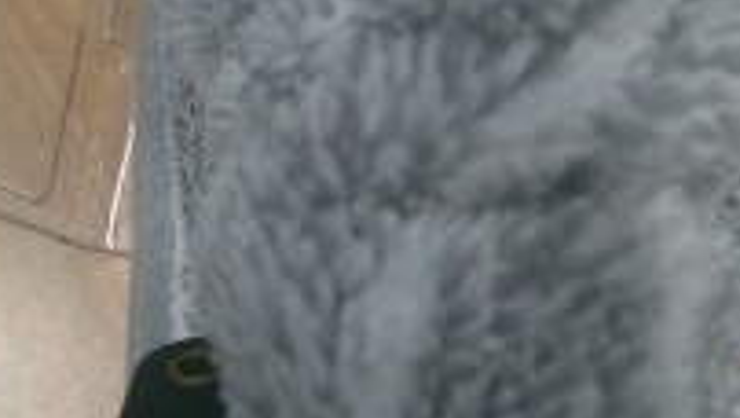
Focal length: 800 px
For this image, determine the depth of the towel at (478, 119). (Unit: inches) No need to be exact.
about 2 inches
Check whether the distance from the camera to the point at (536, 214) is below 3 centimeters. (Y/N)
N
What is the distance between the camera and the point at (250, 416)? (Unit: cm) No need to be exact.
about 6 centimeters
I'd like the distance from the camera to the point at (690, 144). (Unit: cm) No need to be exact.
about 6 centimeters
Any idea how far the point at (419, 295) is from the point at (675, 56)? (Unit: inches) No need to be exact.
about 1 inch
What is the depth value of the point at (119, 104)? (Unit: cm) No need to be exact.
about 18 centimeters
